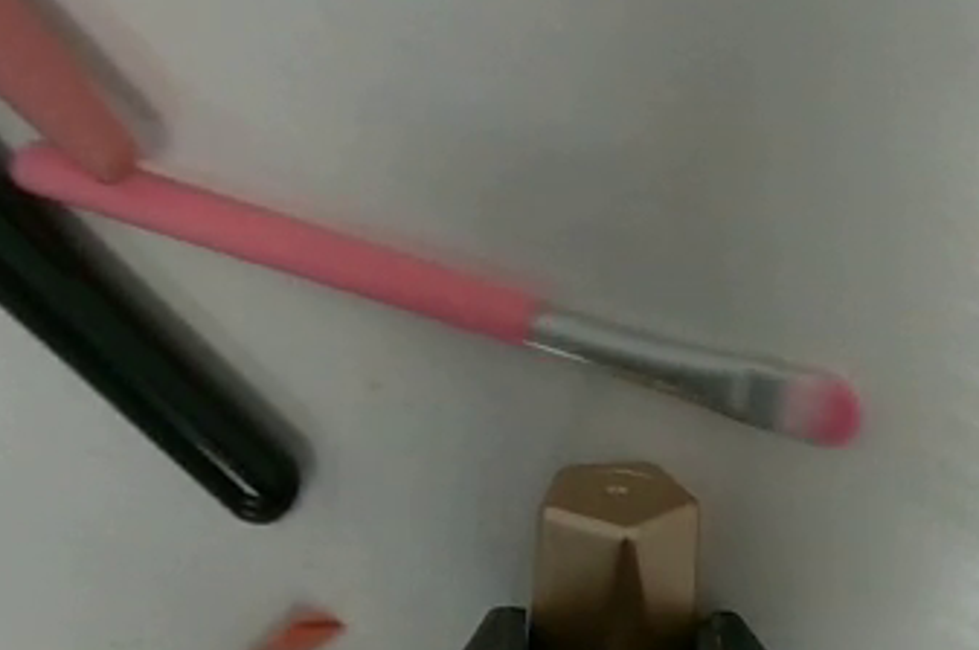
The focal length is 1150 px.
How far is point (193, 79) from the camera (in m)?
0.130
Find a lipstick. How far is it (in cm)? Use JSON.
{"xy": [620, 529], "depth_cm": 12.4}
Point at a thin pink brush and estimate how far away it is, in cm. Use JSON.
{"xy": [806, 404], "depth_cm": 13.1}
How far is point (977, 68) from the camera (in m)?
0.113
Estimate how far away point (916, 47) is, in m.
0.113
